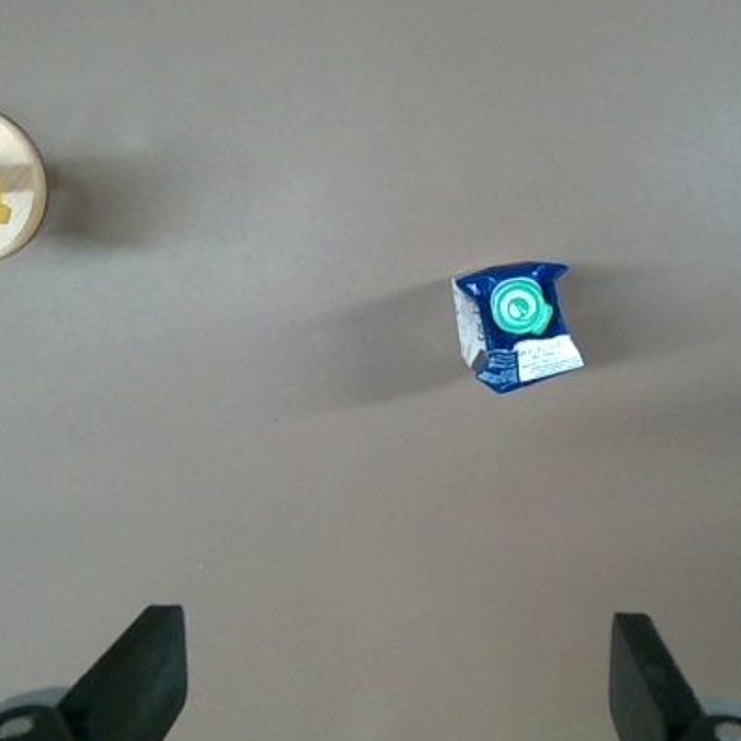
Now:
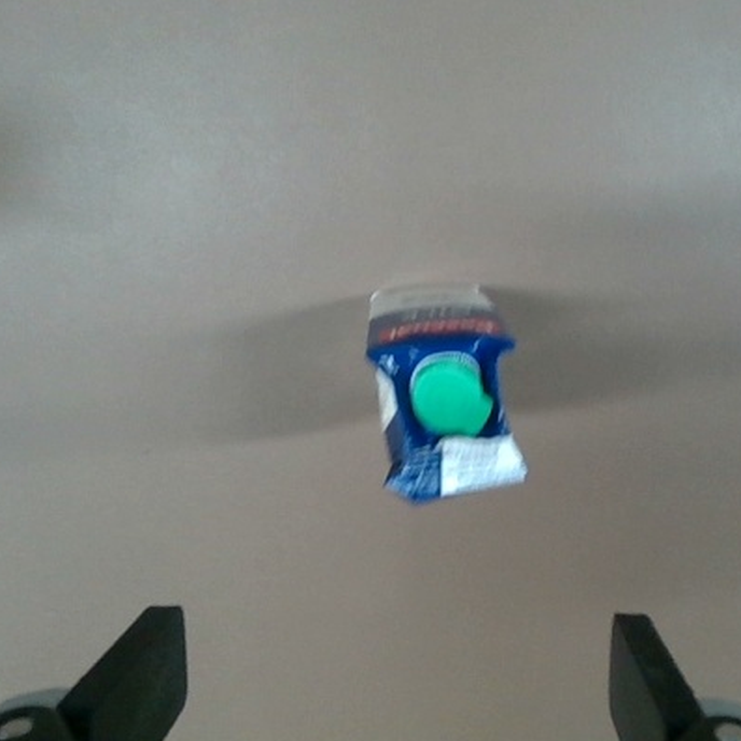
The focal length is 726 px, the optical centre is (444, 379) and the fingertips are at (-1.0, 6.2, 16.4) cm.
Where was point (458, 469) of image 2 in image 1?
[531, 364]
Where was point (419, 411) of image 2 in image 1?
[497, 319]
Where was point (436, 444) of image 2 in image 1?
[512, 347]
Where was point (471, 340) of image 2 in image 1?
[533, 268]
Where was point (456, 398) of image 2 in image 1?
[525, 306]
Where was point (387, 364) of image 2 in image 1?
[471, 289]
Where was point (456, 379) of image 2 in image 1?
[524, 294]
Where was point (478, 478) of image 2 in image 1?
[547, 367]
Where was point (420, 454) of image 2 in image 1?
[501, 354]
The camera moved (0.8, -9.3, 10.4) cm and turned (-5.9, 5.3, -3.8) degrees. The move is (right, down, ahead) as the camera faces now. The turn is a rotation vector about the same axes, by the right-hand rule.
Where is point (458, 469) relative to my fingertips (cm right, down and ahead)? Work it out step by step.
Match in image 1: (531, 364)
Lens distortion: small
Without the rotation = (531, 364) rotated by (5.9, -5.3, 3.8) degrees = (467, 293)
Parallax in y = 293 - 469 = -176 px
Pixels from centre = 293 - 379 = -86 px
Depth = (focal length × move down - pixels from centre × move ahead) / parallax = (726 × (-9.3) - (-86) × 10.4) / (-176) = (-6751.8 - (-894.4)) / (-176) = -5857.4 / (-176) = 33.3 cm
Right of the camera = (x - centre x) × depth / focal length = (458 - 444) × 33.3 / 726 = 0.6 cm
Down from the camera = (y - centre y) × depth / focal length = (469 - 379) × 33.3 / 726 = 4.1 cm
Offset = (right, down, depth) - fingertips = (0.6, 4.1, 33.3) - (-1.0, 6.2, 16.4) = (1.6, -2.1, 16.9) cm
Between the fingers? no
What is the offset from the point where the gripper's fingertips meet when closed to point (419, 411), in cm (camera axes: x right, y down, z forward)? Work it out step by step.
Match in image 1: (497, 319)
Lens distortion: small
Without the rotation = (497, 319) rotated by (5.9, -5.3, 3.8) degrees = (436, 245)
Parallax in y = 245 - 411 = -166 px
Pixels from centre = 245 - 379 = -134 px
Depth = (focal length × move down - pixels from centre × move ahead) / parallax = (726 × (-9.3) - (-134) × 10.4) / (-166) = (-6751.8 - (-1393.6)) / (-166) = -5358.2 / (-166) = 32.3 cm
Right of the camera = (x - centre x) × depth / focal length = (419 - 444) × 32.3 / 726 = -1.1 cm
Down from the camera = (y - centre y) × depth / focal length = (411 - 379) × 32.3 / 726 = 1.4 cm
Offset = (right, down, depth) - fingertips = (-1.1, 1.4, 32.3) - (-1.0, 6.2, 16.4) = (-0.1, -4.8, 15.9) cm
Between the fingers? no
